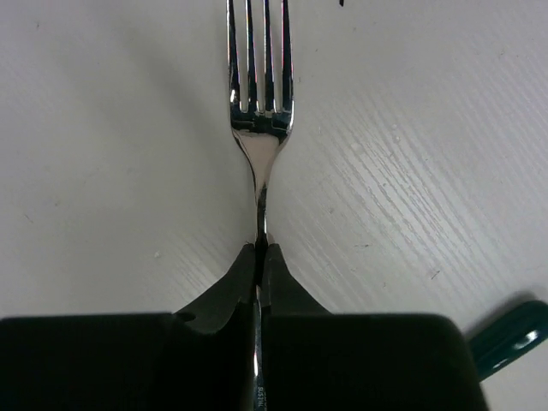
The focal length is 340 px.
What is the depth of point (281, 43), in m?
0.133
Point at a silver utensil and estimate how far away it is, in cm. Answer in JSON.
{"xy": [261, 124], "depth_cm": 13.8}
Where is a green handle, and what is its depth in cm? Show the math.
Position in the image: (520, 330)
Edges: (499, 319), (522, 355)
Size in the image = √((522 - 499)² + (355 - 319)²) = 43 px
Actual size ≈ 1.9 cm
Depth = focal length · actual size / size in the image = 340 · 1.9 / 43 = 15.0 cm
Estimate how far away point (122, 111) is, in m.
0.141
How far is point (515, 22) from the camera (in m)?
0.129
